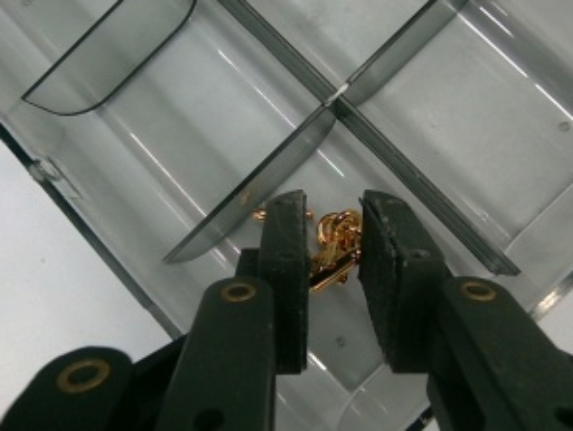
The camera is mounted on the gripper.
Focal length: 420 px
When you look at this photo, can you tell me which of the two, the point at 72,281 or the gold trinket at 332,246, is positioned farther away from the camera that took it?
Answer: The point at 72,281
